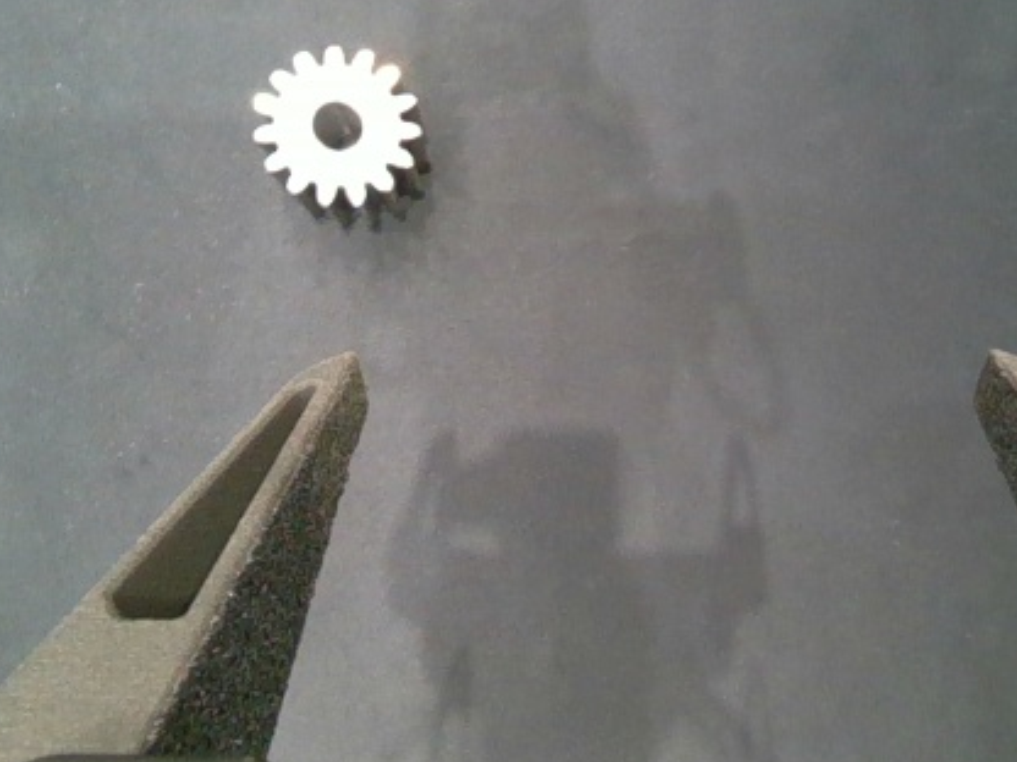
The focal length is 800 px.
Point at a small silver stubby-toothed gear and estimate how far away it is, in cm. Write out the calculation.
Pixel: (333, 81)
Edges: (254, 132), (413, 122)
Size in pixels = √((413 - 254)² + (132 - 122)²) = 159 px
True size ≈ 4.8 cm
Distance from the camera = focal length · true size / size in pixels = 800 · 4.8 / 159 = 24.2 cm
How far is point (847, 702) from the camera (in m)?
0.29
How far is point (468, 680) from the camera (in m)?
0.27
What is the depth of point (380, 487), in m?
0.27
